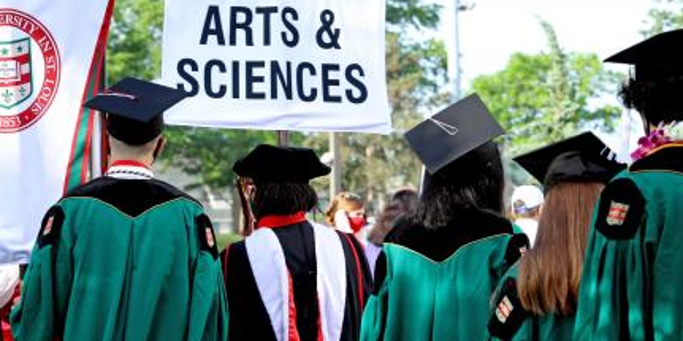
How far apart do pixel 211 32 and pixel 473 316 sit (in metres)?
6.40

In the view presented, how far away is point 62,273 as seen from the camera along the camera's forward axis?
398 inches

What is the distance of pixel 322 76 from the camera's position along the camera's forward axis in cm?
1567

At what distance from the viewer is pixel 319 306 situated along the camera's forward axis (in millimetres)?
11655

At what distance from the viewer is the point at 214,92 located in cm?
1542

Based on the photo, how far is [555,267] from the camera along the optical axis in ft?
26.4

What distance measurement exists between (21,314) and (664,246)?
3600 mm

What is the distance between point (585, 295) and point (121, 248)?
3.14 m

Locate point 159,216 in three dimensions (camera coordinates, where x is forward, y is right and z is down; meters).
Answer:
(10.24, -0.68, 0.17)

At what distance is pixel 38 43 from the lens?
12906 mm

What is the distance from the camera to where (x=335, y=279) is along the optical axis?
11.7 meters

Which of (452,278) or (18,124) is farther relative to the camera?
(18,124)

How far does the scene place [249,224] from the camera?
12380mm

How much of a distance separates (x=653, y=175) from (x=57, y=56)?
19.8ft

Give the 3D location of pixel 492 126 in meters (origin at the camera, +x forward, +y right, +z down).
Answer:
(9.83, 0.54, -0.16)

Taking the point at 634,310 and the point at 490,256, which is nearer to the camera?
the point at 634,310

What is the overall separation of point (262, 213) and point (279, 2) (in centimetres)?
408

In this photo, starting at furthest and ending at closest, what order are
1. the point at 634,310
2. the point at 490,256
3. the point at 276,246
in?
1. the point at 276,246
2. the point at 490,256
3. the point at 634,310

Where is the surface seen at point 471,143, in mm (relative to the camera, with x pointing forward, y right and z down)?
(9739, 461, -96)

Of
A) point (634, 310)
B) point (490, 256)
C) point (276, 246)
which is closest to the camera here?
point (634, 310)

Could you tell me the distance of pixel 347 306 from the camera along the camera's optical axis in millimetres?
11791

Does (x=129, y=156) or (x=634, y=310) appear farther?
(x=129, y=156)

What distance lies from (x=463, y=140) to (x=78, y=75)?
3559mm
